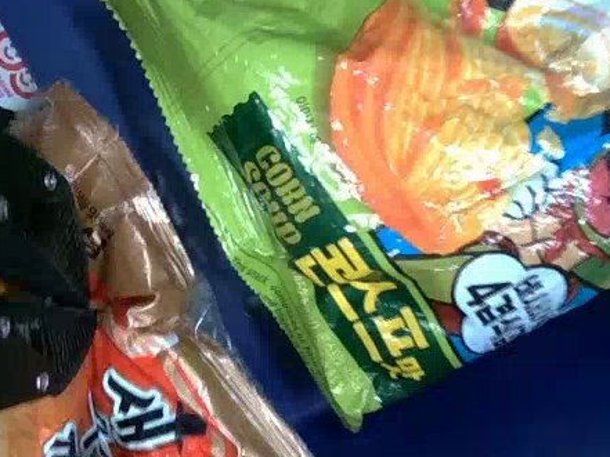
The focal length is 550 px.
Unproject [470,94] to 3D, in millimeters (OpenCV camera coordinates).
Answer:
(56, -45, 191)

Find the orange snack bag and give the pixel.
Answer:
(156, 442)

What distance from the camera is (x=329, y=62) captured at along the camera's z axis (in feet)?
0.607

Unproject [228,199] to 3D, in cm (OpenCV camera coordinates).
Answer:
(-2.9, -1.1, 20.4)

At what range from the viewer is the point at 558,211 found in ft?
0.657

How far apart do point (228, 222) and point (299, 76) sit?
0.059m

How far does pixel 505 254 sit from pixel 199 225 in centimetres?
12.6

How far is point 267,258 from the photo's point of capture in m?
0.210

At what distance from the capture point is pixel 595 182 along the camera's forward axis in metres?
0.201

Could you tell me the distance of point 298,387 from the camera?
255mm

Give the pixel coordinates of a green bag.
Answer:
[454,145]

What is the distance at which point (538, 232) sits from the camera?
20.1cm

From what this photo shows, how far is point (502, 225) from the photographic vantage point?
0.199 metres

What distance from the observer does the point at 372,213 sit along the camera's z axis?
0.195m
